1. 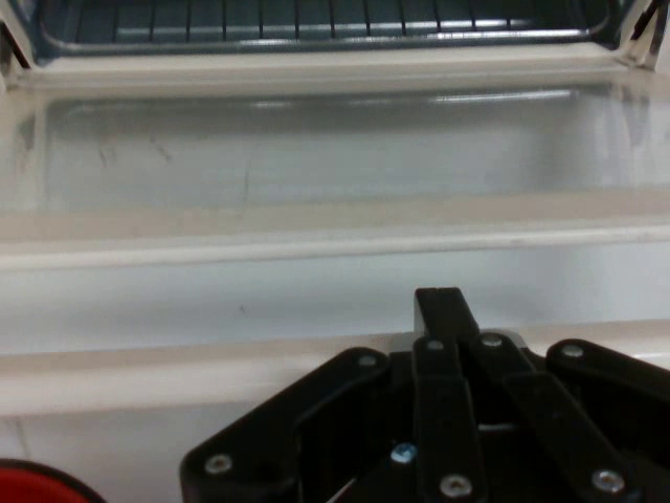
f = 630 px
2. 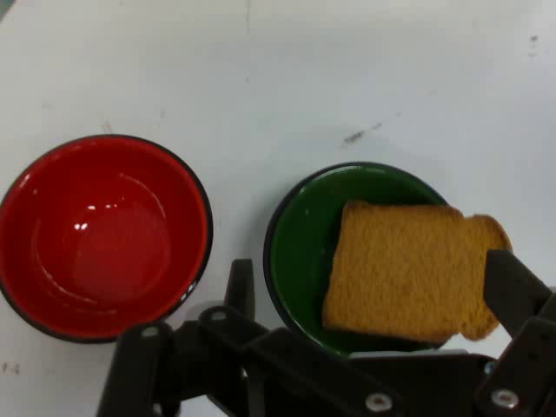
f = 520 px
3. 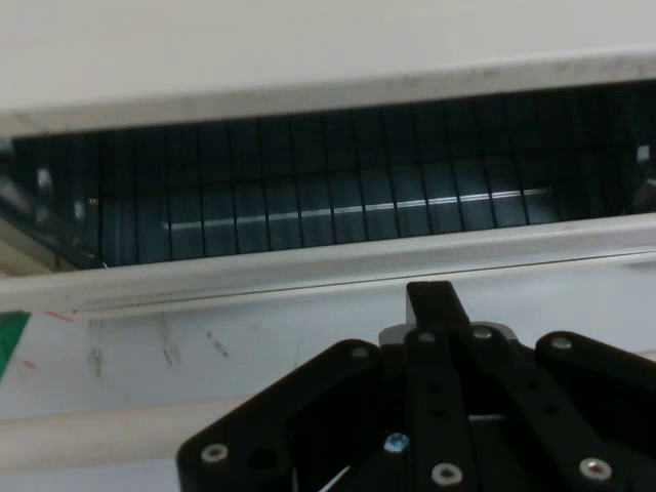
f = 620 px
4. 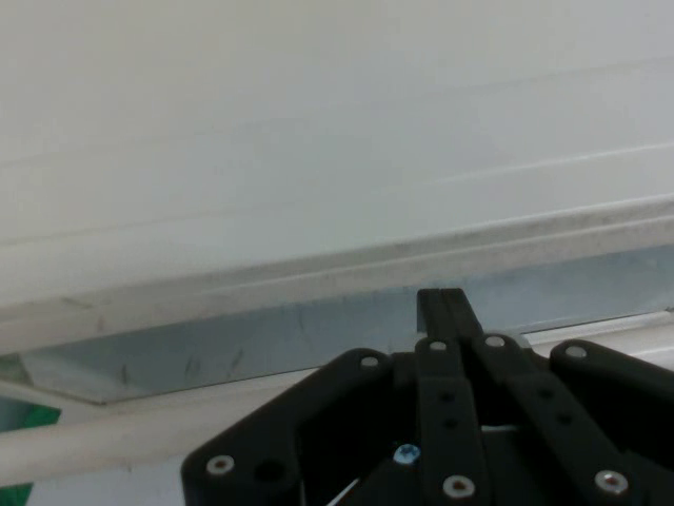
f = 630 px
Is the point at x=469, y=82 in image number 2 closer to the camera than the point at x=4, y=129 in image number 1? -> No.
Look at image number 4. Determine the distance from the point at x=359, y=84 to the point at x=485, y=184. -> 6.0 cm.
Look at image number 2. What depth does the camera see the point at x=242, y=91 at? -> 49.0 cm.
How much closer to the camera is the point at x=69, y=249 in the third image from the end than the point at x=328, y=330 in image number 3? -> 7.8 cm.
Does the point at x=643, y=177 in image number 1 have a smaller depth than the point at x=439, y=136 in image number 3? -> Yes.
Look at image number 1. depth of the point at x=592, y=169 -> 43.9 cm.
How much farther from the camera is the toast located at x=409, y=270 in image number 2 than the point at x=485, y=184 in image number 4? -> 15.3 cm.
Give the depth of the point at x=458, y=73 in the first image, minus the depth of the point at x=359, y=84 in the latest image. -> 22.9 cm.
